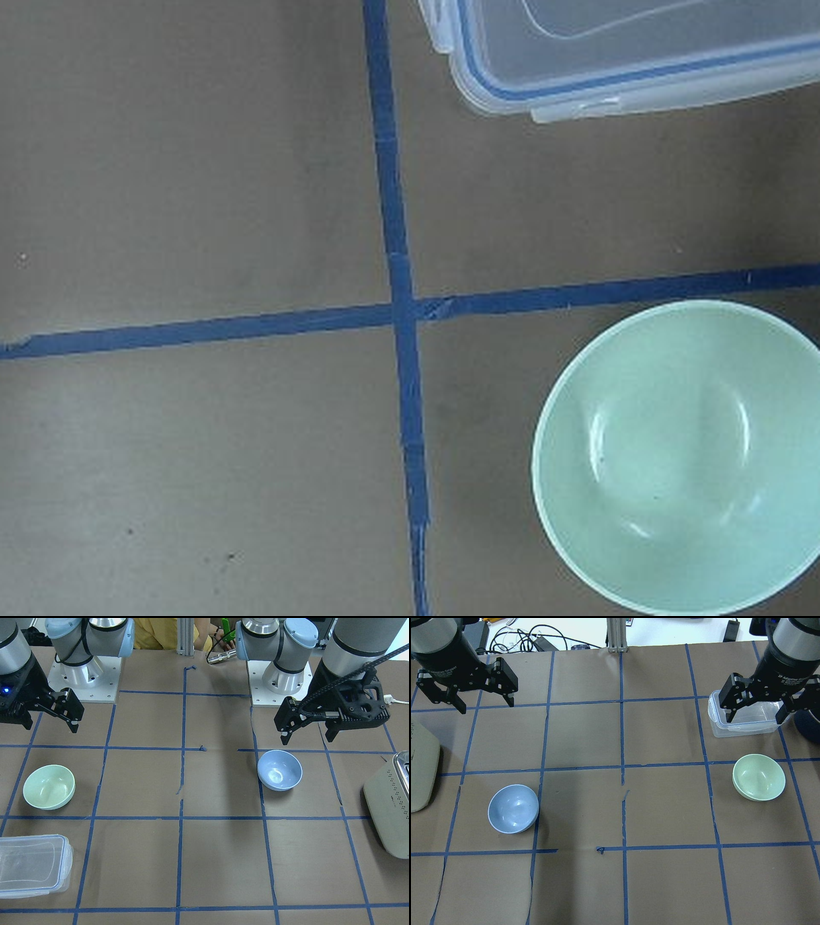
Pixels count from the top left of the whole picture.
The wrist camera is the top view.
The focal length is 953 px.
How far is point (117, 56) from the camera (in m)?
0.426
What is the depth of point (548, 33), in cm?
34.9
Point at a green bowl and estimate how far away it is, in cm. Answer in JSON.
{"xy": [694, 457], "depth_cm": 45.0}
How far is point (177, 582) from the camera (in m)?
0.470
